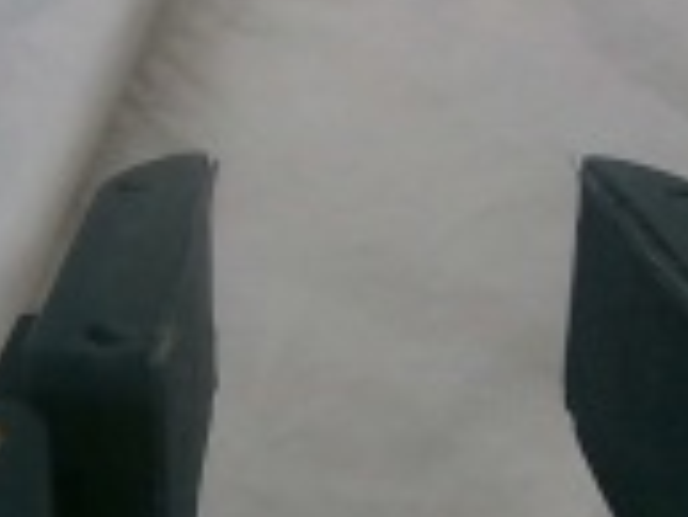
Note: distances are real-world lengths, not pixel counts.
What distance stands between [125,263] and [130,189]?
15 millimetres

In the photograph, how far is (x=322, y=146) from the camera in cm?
18.3

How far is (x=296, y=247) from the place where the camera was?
7.04 inches

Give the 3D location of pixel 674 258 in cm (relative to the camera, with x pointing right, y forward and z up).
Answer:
(2.4, 8.5, 0.0)

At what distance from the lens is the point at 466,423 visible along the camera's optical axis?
0.170 m

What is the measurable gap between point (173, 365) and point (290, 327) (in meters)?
0.098

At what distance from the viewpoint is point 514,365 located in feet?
0.565

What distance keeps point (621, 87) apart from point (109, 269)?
4.77 inches

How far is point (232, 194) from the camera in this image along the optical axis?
0.596 feet

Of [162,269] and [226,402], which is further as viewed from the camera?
[226,402]

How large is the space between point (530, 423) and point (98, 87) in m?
0.077

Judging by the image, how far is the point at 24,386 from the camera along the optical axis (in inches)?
2.90

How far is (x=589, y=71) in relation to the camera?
0.185 m

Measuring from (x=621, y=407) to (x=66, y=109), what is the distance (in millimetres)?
91

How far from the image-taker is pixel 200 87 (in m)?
0.186

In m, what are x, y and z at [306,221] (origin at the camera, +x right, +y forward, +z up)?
(-0.006, 0.180, 0.006)

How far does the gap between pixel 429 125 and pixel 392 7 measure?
2.2 centimetres

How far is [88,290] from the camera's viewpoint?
8.0cm

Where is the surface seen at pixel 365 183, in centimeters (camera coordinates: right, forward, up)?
(0.3, 18.1, 1.2)
